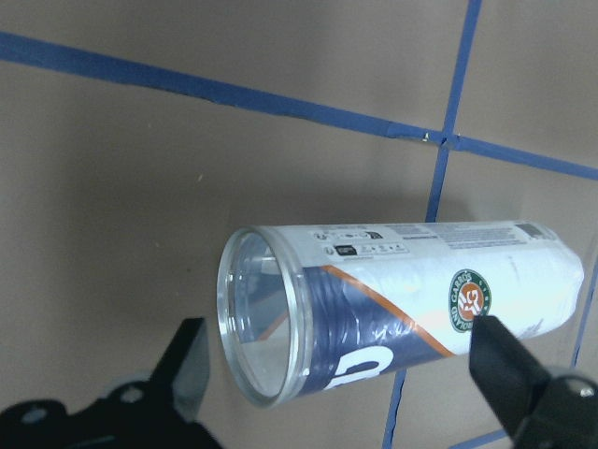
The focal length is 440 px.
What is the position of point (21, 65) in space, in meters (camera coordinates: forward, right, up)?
(0.163, -0.107, 0.059)

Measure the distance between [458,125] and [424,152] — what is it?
0.033 metres

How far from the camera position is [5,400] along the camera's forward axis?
0.181 meters

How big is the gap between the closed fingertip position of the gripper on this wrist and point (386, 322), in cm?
2.7

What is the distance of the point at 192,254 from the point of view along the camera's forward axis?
0.211m

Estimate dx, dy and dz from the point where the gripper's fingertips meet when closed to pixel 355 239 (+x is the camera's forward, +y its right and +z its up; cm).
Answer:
(3.1, 1.0, 3.1)

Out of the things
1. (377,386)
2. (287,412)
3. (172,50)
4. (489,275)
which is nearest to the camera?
(172,50)

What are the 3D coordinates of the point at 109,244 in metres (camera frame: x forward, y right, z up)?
(0.191, -0.086, -0.009)

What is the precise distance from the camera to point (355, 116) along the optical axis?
0.244m

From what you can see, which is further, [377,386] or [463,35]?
[377,386]

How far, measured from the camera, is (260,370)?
200 mm

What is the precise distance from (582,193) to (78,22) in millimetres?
395

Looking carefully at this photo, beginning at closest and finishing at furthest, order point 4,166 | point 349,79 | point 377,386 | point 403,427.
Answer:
1. point 4,166
2. point 349,79
3. point 377,386
4. point 403,427

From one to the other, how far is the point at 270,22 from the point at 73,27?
86mm

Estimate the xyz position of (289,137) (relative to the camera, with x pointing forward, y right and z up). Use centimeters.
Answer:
(22.6, -0.9, 4.4)

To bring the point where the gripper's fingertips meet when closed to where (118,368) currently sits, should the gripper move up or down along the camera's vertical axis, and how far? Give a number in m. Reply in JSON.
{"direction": "down", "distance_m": 0.029}

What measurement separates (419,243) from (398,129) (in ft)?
0.282

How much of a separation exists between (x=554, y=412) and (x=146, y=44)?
7.47 inches

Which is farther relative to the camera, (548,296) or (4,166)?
(548,296)

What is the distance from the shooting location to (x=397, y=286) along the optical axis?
183 mm

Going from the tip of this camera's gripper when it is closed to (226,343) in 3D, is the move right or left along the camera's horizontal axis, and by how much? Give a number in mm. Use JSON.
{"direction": "left", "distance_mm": 52}

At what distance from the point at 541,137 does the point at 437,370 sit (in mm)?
195

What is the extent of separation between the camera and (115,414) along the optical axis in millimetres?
93

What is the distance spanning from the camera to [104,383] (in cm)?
20.1

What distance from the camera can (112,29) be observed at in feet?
0.579

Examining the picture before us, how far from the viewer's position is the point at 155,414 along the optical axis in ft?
0.306

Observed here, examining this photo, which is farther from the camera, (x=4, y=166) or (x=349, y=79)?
(x=349, y=79)
